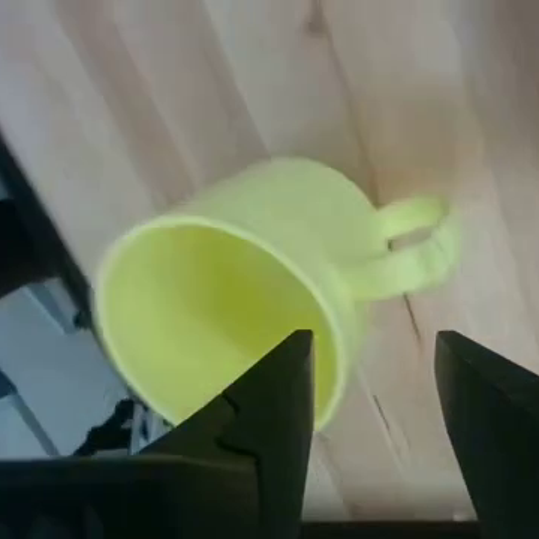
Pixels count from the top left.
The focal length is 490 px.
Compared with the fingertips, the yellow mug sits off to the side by 4.3 cm left.
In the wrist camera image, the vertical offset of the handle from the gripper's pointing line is 0.8 cm up.
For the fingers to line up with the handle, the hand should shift 0.9 cm right.
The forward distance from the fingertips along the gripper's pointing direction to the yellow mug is 9.4 cm.
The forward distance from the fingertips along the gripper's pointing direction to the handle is 3.1 cm.
